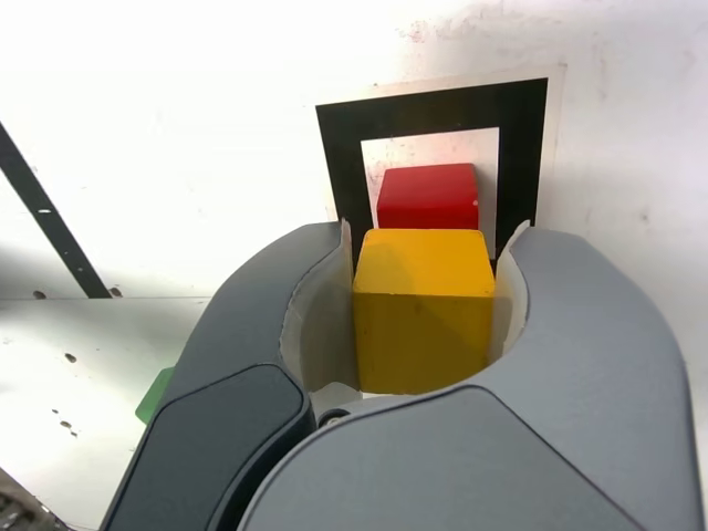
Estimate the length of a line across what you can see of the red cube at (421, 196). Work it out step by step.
Physical size ≈ 4.0 cm
Endpoints: (378, 196), (478, 196)
Size in pixels = 478 − 378 = 100 px
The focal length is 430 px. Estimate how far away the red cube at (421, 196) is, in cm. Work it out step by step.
Distance from the camera = focal length × physical size ÷ size in pixels = 430 × 4.0 ÷ 100 = 17.2 cm
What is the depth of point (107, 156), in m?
0.228
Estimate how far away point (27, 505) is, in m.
2.589
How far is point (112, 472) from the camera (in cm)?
46.5
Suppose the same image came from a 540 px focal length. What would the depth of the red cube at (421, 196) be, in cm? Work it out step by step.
Distance from the camera = focal length × physical size ÷ size in pixels = 540 × 4.0 ÷ 100 = 21.6 cm
